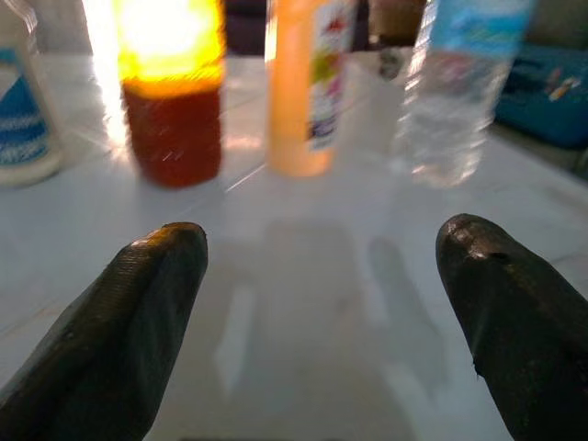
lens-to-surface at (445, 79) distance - 26 cm
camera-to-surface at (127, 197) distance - 26 cm
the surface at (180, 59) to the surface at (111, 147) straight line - 14 cm
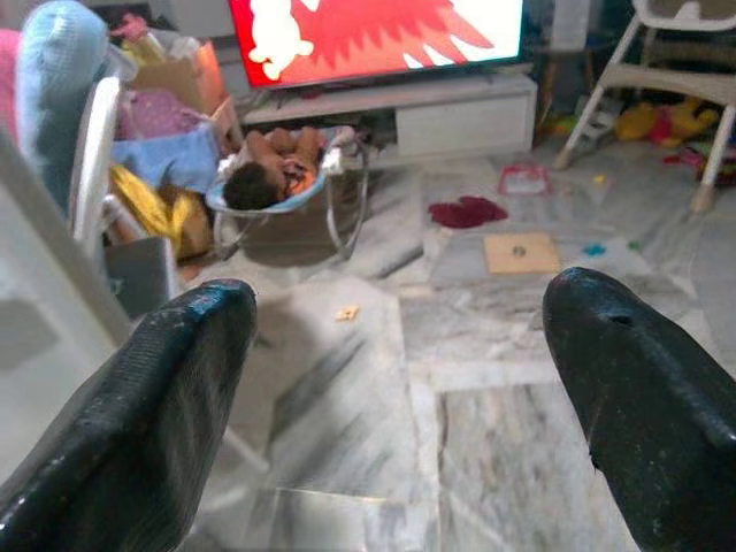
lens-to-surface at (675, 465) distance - 6 cm
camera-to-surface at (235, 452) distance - 100 cm
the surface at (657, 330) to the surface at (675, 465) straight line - 2 cm
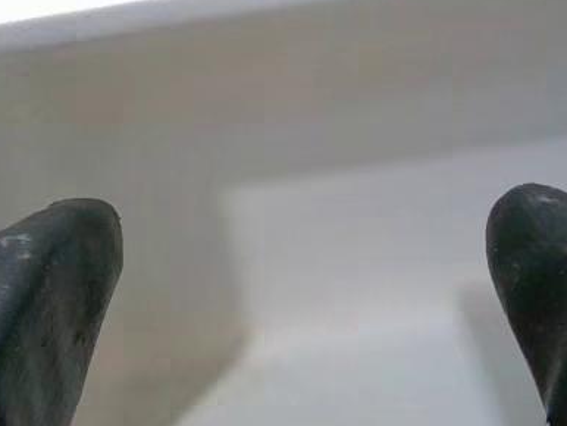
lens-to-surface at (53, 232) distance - 8 cm
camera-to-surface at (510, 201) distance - 9 cm
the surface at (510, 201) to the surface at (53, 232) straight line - 7 cm
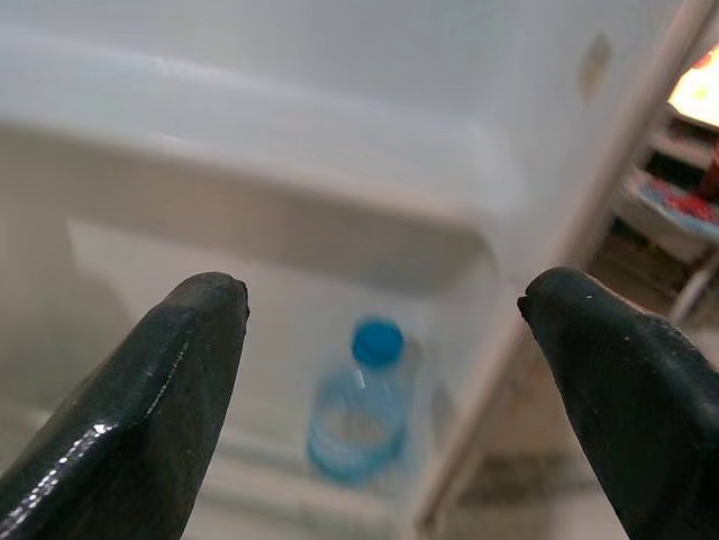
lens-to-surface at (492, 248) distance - 22 cm
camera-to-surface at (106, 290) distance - 33 cm
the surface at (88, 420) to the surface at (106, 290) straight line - 32 cm
